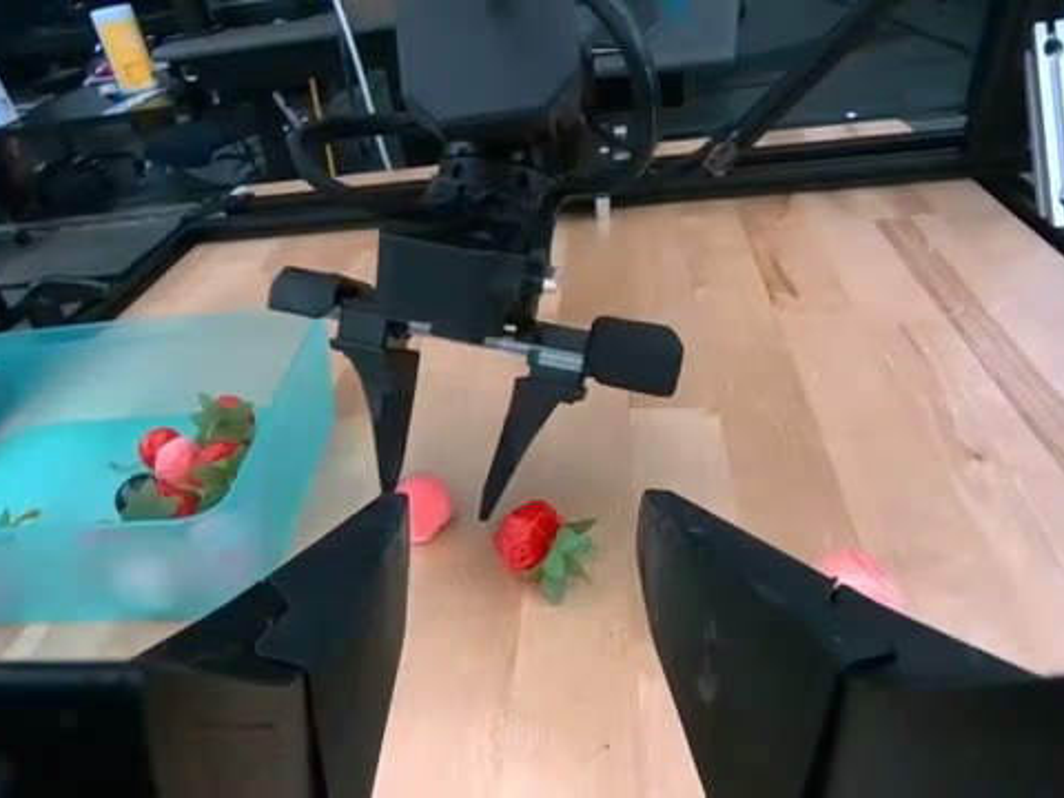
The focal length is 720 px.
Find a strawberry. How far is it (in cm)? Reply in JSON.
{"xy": [541, 544], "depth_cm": 30.5}
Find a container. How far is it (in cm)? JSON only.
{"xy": [9, 428], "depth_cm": 49.7}
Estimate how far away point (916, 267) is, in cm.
48.5
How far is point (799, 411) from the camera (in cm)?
38.2
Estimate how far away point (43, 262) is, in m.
3.293
